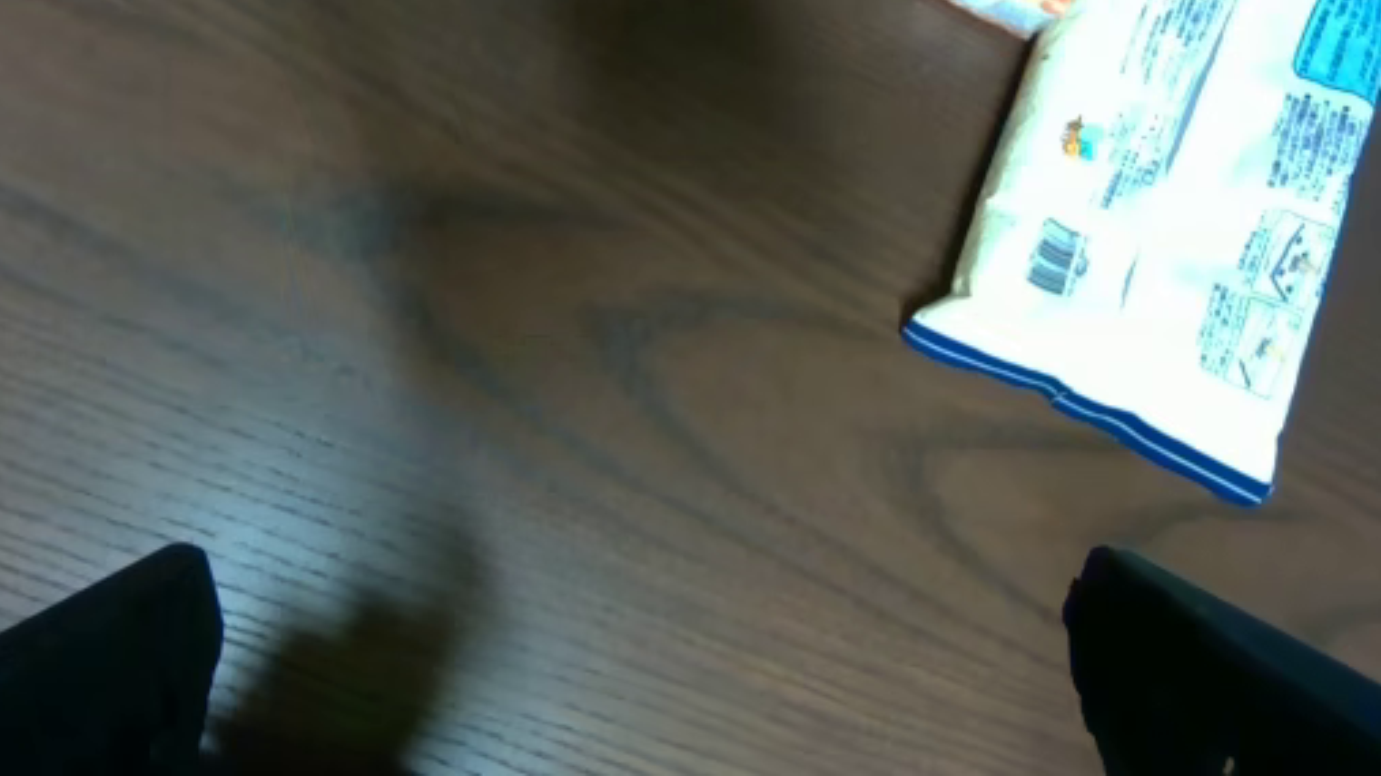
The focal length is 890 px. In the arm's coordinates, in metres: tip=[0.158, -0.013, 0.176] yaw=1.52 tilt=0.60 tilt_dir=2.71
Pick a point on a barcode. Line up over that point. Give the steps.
Barcode: at (1055, 260)
Going straight down, the gripper lands at: (481, 449)
Gap right in the image ≈ 0.185 m
Gap up in the image ≈ 0.063 m
Image right, in the arm's axes = (cos(yaw), sin(yaw)) = (cos(1.52), sin(1.52)) = (0.051, 0.999)
Image up, in the arm's axes = (-sin(yaw), cos(yaw)) = (-0.999, 0.051)
Move = gap right · image right + gap up · image up = 0.185 · (0.051, 0.999) + 0.063 · (-0.999, 0.051) = (-0.054, 0.188) m
Goal = tip + move = (0.158, -0.013) + (-0.054, 0.188) = (0.104, 0.175) m
Distance to move = √((-0.054)² + 0.188²) = 0.196 m
Lined up already (within 0.02 m)? 0.196 ≥ 0.02, so no
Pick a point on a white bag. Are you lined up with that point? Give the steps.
White bag: at (1129, 303)
Going straight down, the gripper lands at: (481, 449)
Gap right in the image ≈ 0.209 m
Gap up in the image ≈ 0.049 m
Image right, in the arm's axes = (cos(yaw), sin(yaw)) = (cos(1.52), sin(1.52)) = (0.051, 0.999)
Image up, in the arm's axes = (-sin(yaw), cos(yaw)) = (-0.999, 0.051)
Move = gap right · image right + gap up · image up = 0.209 · (0.051, 0.999) + 0.049 · (-0.999, 0.051) = (-0.038, 0.211) m
Goal = tip + move = (0.158, -0.013) + (-0.038, 0.211) = (0.120, 0.198) m
Distance to move = √((-0.038)² + 0.211²) = 0.214 m
Lined up (within 0.02 m)? 0.214 ≥ 0.02, so no
